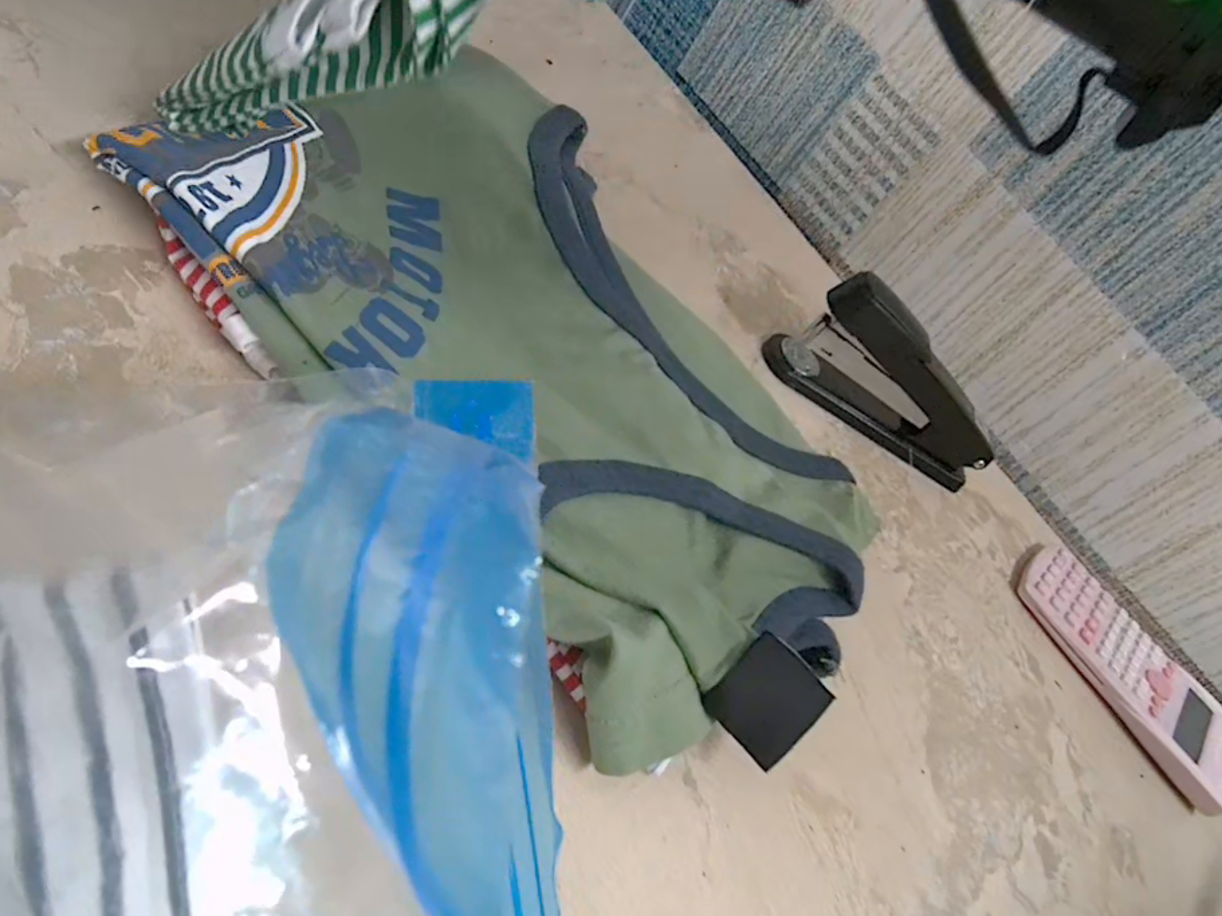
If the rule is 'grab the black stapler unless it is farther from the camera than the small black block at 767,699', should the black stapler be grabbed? No
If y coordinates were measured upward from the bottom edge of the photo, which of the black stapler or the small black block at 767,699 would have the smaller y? The small black block
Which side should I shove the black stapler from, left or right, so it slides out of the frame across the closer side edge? Left
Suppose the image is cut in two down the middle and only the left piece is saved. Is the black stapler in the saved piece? No
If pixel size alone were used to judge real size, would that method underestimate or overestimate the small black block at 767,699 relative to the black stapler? Overestimate
